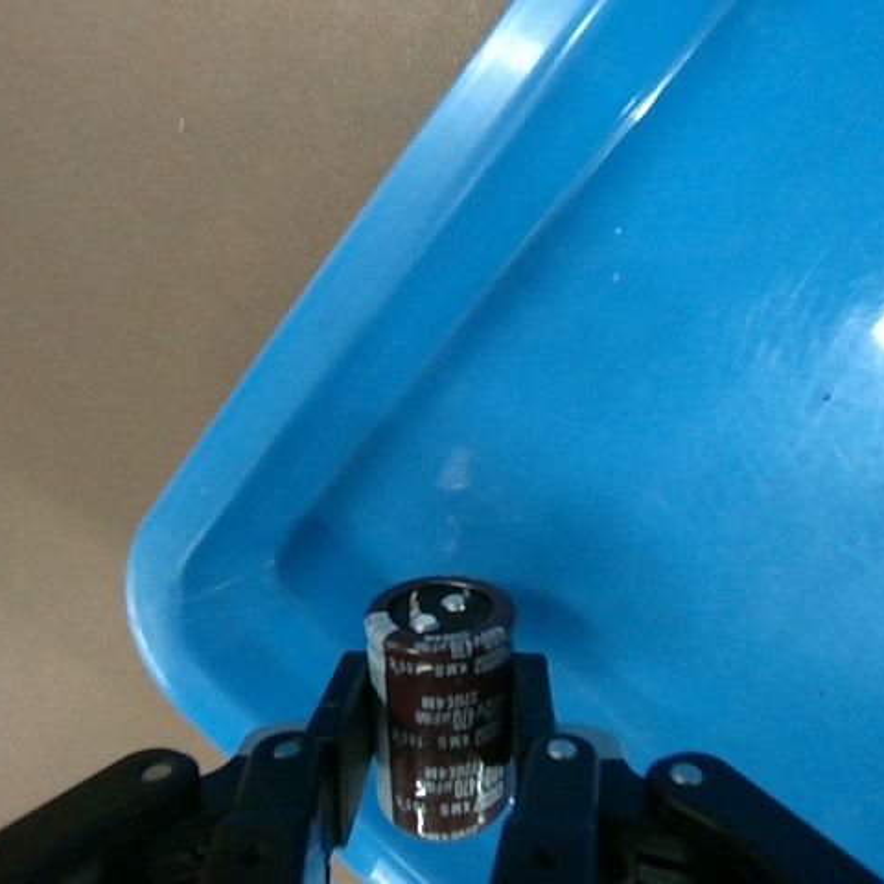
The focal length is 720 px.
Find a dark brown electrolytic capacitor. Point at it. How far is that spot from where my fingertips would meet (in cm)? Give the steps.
Where the fingertips would meet: at (441, 719), depth ≈ 16.4 cm
Dark brown electrolytic capacitor: at (441, 709), depth ≈ 13.8 cm
Ahead = object depth - fingertip depth = 13.8 - 16.4 = -2.6 cm
Right of the fingertips ≈ 0.2 cm
Down from the fingertips ≈ -1.2 cm
Total distance = √(ahead² + right² + down²) = √((-2.6)² + 0.2² + (-1.2)²) = 2.9 cm
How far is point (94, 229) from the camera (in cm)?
17.9
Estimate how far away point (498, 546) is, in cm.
17.0
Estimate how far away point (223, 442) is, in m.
0.15
